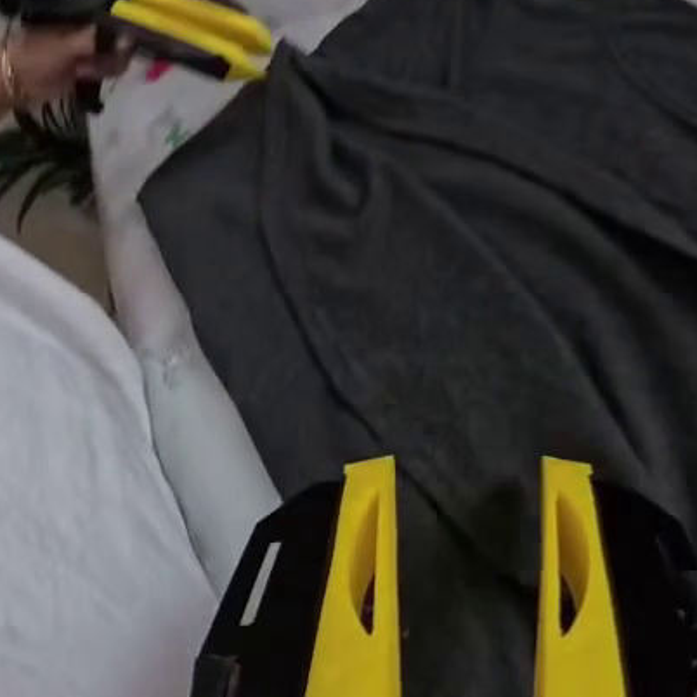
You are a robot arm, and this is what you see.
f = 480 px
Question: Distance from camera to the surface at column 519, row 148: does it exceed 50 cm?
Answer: No

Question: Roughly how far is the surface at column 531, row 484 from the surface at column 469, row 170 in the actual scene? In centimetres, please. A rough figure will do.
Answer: 16 cm

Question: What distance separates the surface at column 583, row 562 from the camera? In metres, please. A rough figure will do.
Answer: 0.07 m

